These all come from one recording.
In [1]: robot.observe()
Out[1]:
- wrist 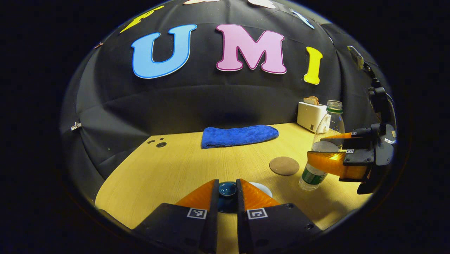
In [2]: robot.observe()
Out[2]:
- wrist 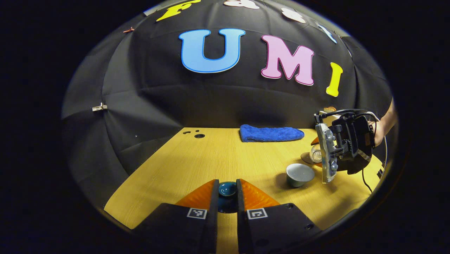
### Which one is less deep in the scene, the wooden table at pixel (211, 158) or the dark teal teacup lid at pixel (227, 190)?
I'd say the dark teal teacup lid.

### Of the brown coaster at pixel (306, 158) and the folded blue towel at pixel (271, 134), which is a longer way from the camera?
I think the folded blue towel.

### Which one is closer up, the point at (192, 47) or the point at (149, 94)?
The point at (192, 47), it seems.

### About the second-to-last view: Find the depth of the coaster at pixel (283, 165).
Looks like 0.286 m.

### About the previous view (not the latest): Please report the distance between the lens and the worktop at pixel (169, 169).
Looks like 0.311 m.

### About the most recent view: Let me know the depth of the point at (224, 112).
0.603 m.

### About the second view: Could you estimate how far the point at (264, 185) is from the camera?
About 0.239 m.

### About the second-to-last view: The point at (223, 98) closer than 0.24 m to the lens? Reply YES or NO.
NO

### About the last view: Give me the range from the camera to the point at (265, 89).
Close to 0.520 m.

